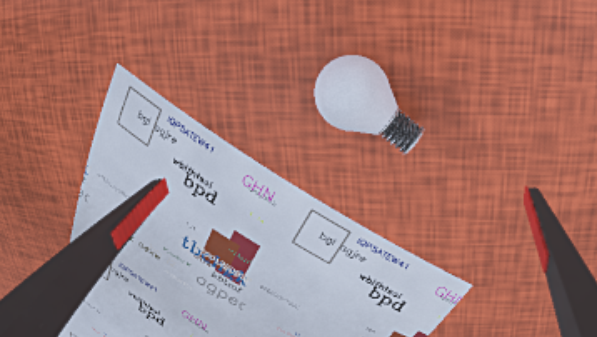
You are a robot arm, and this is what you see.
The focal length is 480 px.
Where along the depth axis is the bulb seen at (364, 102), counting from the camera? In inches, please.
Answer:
7 inches
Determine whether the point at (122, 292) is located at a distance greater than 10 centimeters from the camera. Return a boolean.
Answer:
True
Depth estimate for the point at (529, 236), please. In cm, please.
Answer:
21 centimeters
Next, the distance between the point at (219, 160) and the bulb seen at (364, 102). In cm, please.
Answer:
9 centimeters
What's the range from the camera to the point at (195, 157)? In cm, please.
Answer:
24 centimeters
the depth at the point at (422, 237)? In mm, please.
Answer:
221 millimeters
